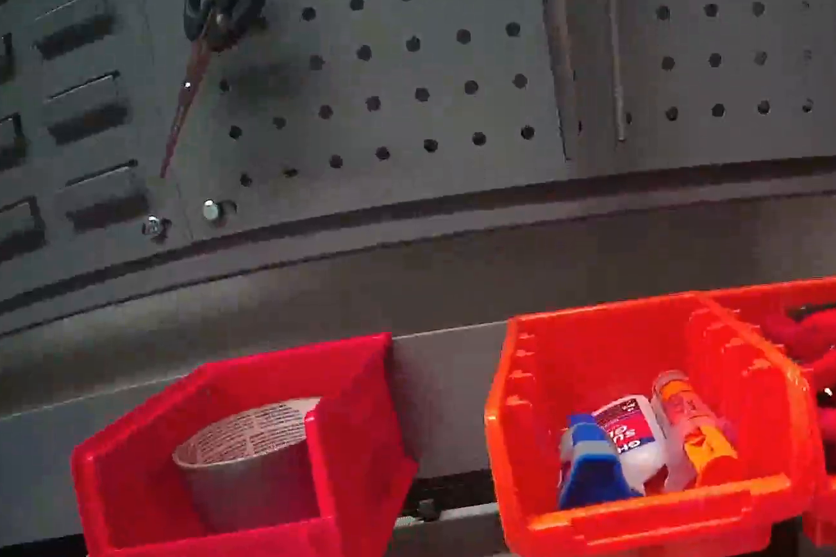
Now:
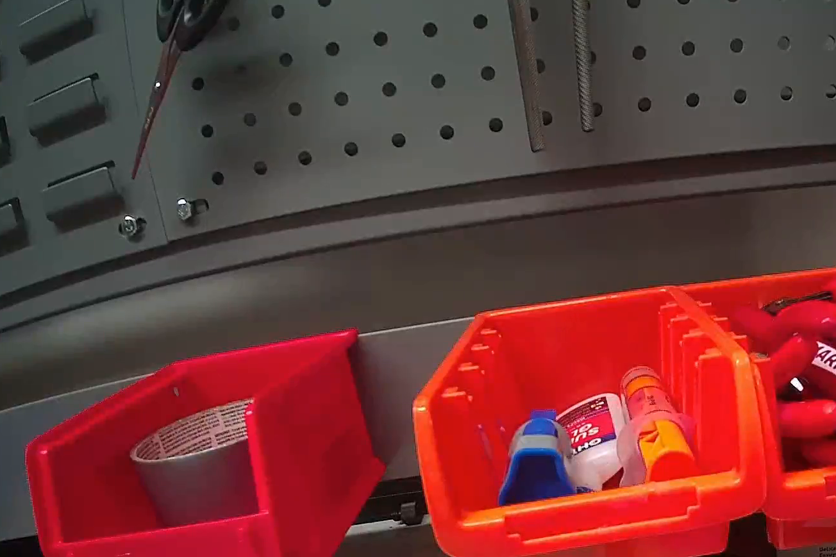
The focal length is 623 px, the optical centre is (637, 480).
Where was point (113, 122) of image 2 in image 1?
[134, 122]
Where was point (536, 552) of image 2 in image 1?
[599, 552]
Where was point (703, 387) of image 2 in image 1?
[752, 395]
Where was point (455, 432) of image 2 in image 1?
[522, 439]
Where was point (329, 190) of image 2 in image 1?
[359, 193]
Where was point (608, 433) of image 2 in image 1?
[646, 435]
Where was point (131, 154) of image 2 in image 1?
[158, 154]
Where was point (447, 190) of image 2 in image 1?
[477, 195]
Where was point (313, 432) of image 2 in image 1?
[361, 437]
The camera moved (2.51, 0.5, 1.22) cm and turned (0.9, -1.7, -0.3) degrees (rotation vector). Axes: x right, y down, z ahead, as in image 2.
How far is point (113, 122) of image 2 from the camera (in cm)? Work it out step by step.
In image 1: (134, 122)
Lens distortion: too large to triangulate
Depth ≈ 27.6 cm
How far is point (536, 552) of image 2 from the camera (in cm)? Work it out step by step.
In image 1: (599, 552)
Lens distortion: small
Corrected for the turn = (599, 552) rotated by (-0.9, 1.7, 0.3) degrees = (617, 562)
Disparity in x = 617 − 536 = 81 px
Pixels from centre = 617 − 637 = -20 px
Depth = (focal length × move right − pixels from centre × move ahead) ÷ disparity = (623 × 2.51 − (-20) × 1.22) ÷ 81 = (1563.73 − (-24.4)) ÷ 81 = 1588.13 ÷ 81 = 19.6 cm
